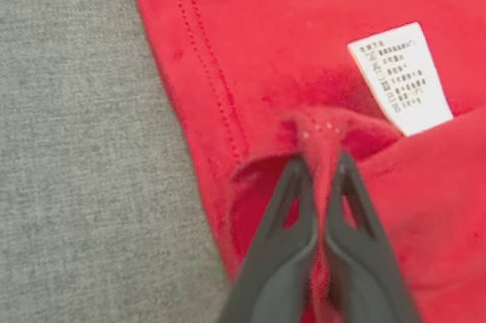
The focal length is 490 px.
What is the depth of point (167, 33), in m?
0.15
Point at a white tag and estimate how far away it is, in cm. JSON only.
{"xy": [391, 54], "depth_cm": 14.2}
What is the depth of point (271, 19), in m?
0.16
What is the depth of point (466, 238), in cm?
14.8
